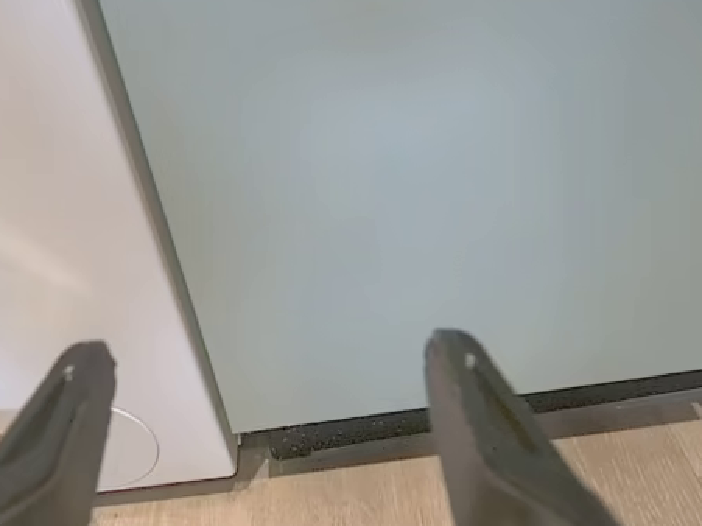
Prompt: Depth estimate for the point at (558, 198), please.
Response: 52.5 centimeters

Prompt: I'd like the distance from the camera to the point at (391, 483).
Response: 67.7 centimeters

Prompt: Estimate, in the real 3D scene, the distance from the point at (240, 94) to the point at (391, 483).
Response: 38.4 centimeters

Prompt: What's the range from the camera to the point at (393, 450)?
Response: 70.4 centimeters

Prompt: What's the distance to the point at (335, 431) from the camera position?
Response: 65.3 centimeters

Prompt: Roughly how much farther back than the point at (229, 27) is the point at (232, 411)?
Response: 18.1 centimeters

